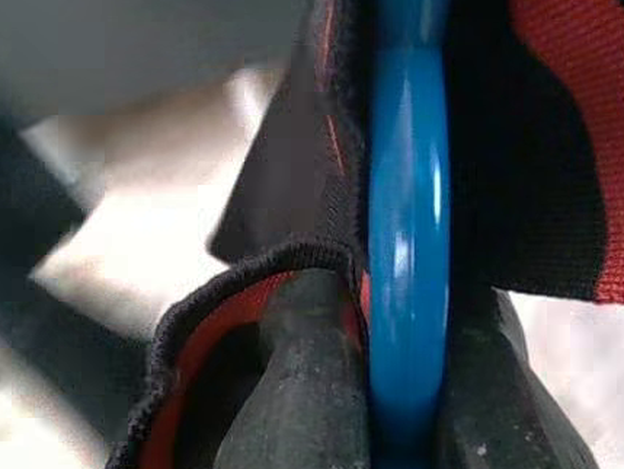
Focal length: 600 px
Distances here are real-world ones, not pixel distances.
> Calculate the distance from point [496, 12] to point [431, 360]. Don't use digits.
Four centimetres.
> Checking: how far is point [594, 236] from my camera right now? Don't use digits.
Seven centimetres.
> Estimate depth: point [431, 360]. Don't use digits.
Six centimetres.
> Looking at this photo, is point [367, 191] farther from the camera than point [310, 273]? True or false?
False.
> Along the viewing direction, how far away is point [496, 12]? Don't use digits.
Seven centimetres.
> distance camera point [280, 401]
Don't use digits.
Six centimetres.
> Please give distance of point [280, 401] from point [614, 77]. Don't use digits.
Five centimetres.
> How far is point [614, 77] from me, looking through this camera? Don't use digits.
Six centimetres.
